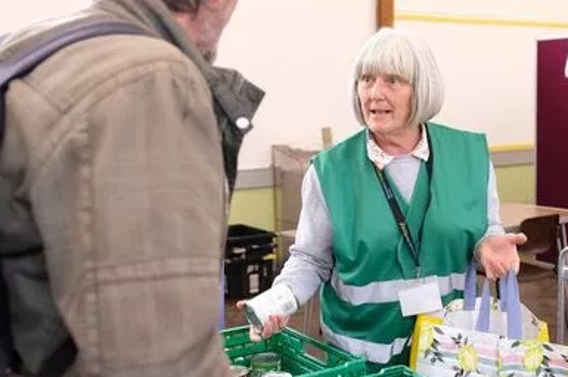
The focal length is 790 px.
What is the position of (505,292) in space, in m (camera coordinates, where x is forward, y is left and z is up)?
(1.58, -0.44, -0.21)

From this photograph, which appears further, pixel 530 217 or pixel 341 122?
pixel 341 122

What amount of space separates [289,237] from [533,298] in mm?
2079

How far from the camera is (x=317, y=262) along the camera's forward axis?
1825mm

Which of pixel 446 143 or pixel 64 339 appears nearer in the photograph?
pixel 64 339

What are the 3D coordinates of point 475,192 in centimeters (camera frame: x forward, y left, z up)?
(185, -45, -1)

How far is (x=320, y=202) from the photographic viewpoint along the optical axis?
1.82 metres

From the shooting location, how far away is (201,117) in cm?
76

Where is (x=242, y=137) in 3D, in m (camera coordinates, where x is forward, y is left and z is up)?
(0.89, 0.05, 0.06)

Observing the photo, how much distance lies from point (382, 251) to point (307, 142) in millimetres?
3833

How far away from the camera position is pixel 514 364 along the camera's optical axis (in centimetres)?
148

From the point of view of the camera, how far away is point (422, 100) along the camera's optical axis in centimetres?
184

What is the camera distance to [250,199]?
5.36 m

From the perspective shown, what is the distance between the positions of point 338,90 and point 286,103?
474mm

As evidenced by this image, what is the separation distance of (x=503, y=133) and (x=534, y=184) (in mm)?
887

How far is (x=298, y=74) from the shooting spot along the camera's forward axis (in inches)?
219

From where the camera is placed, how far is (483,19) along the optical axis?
641 cm

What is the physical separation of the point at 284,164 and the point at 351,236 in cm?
364

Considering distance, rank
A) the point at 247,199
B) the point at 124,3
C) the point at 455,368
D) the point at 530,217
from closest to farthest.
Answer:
the point at 124,3, the point at 455,368, the point at 530,217, the point at 247,199

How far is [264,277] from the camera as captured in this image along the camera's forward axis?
4.94 metres

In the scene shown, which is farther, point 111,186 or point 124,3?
point 124,3

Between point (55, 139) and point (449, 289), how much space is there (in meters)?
1.27

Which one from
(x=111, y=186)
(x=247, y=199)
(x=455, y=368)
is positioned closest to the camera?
(x=111, y=186)
